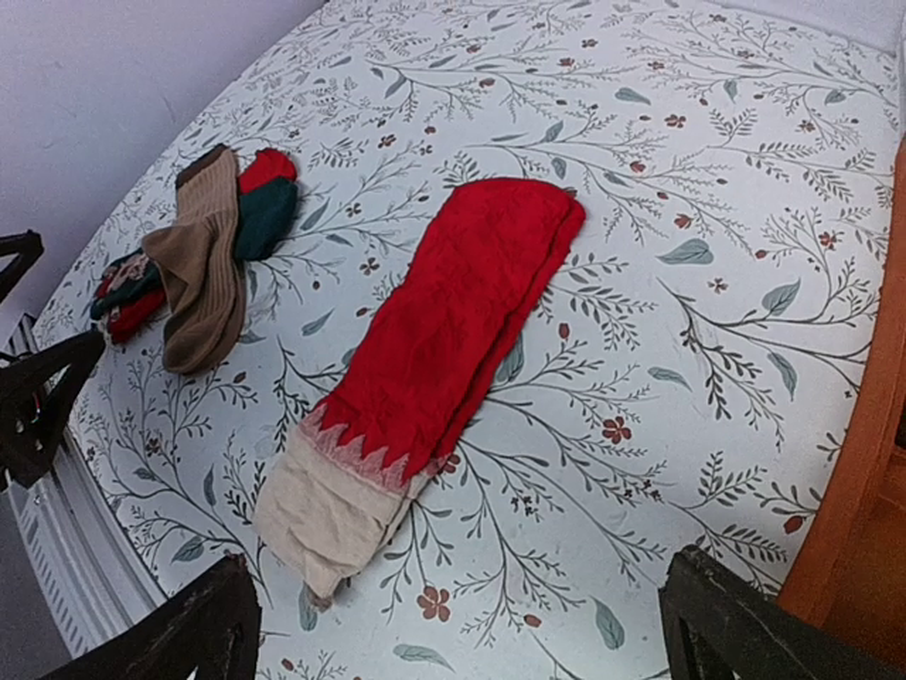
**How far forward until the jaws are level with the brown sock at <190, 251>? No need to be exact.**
29 centimeters.

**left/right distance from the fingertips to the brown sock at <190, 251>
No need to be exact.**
22 centimeters to the left.

